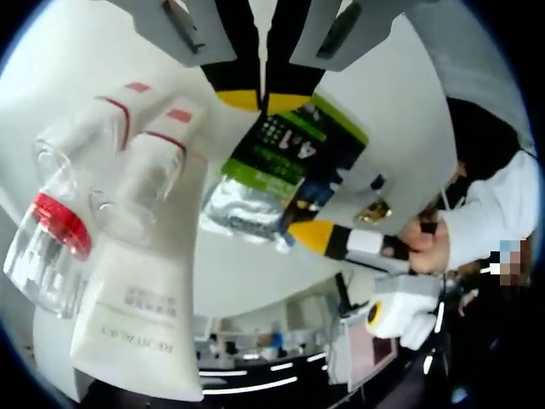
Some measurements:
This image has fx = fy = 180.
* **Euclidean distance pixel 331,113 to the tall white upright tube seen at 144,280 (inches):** 6.5
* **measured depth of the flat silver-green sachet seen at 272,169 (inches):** 5.9
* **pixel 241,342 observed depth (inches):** 90.8
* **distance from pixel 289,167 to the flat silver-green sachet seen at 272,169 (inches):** 0.6
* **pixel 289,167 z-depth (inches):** 5.9
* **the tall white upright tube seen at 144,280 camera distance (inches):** 2.3
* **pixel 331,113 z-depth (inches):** 5.2
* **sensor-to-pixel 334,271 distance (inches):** 16.5
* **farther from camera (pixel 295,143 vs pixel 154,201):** pixel 295,143
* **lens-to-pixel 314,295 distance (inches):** 115.8
